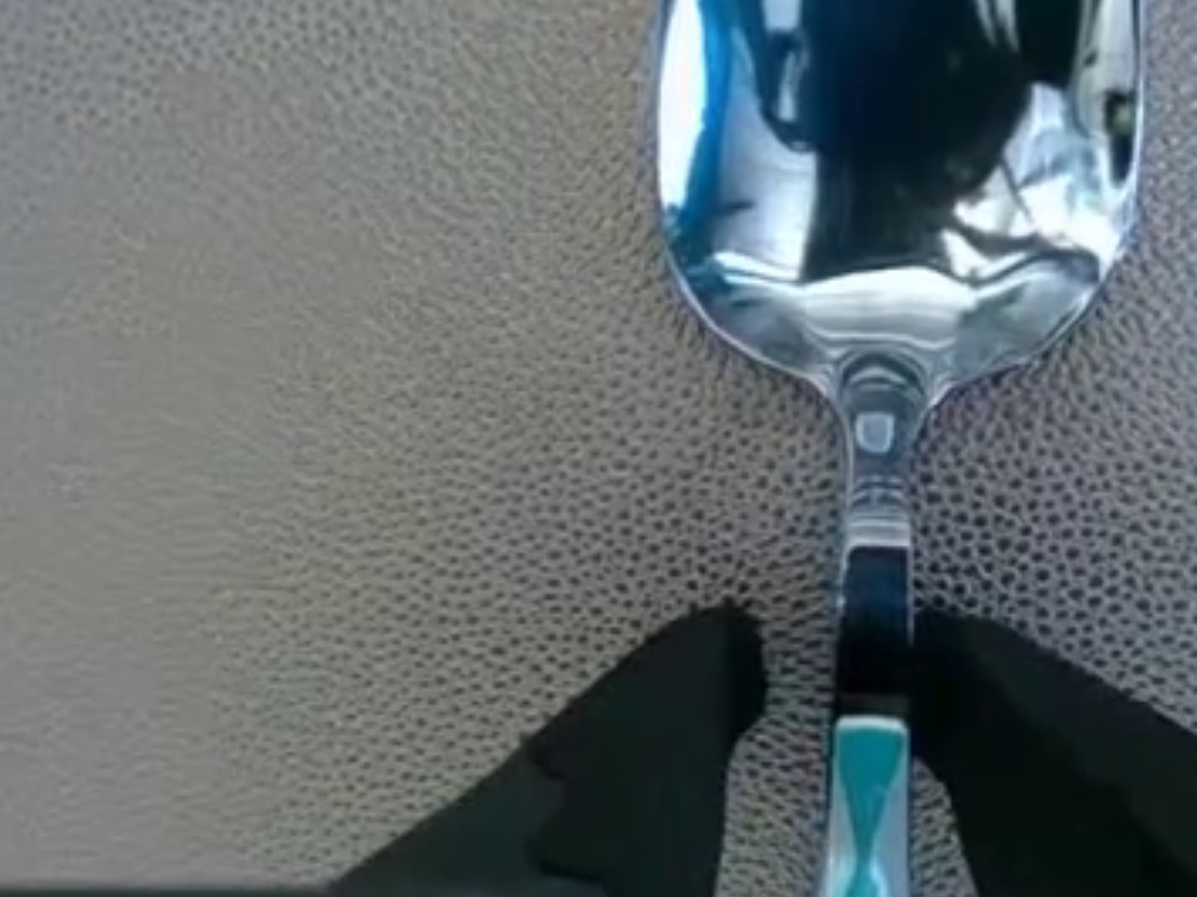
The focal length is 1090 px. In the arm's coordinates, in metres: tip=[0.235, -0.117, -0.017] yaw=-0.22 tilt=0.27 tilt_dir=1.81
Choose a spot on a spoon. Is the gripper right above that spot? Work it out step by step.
Spoon: at (891, 102)
Going straight down, the gripper lands at: (853, 657)
Error right in the picture: about 0.003 m
Error up in the picture: about 0.052 m
Picture right, in the arm's axes = (cos(yaw), sin(yaw)) = (cos(-0.22), sin(-0.22)) = (0.976, -0.218)
Picture up, in the arm's axes = (-sin(yaw), cos(yaw)) = (0.218, 0.976)
Move = error right * picture right + error up * picture up = 0.003 * (0.976, -0.218) + 0.052 * (0.218, 0.976) = (0.014, 0.050) m
New position = tip + move = (0.235, -0.117) + (0.014, 0.050) = (0.249, -0.067) m
Length of the move = sqrt(0.014^2 + 0.050^2) = 0.052 m
Lined up (within 0.02 m)? 0.052 >= 0.02, so no
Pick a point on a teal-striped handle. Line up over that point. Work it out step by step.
Teal-striped handle: at (868, 844)
Going straight down, the gripper lands at: (853, 657)
Error right in the picture: about 0.002 m
Error up in the picture: about -0.014 m
Picture right, in the arm's axes = (cos(yaw), sin(yaw)) = (cos(-0.22), sin(-0.22)) = (0.976, -0.218)
Picture up, in the arm's axes = (-sin(yaw), cos(yaw)) = (0.218, 0.976)
Move = error right * picture right + error up * picture up = 0.002 * (0.976, -0.218) + (-0.014) * (0.218, 0.976) = (-0.001, -0.014) m
New position = tip + move = (0.235, -0.117) + (-0.001, -0.014) = (0.234, -0.131) m
Length of the move = sqrt((-0.001)^2 + (-0.014)^2) = 0.014 m
Lined up before the move (within 0.02 m)? 0.014 < 0.02, so yes
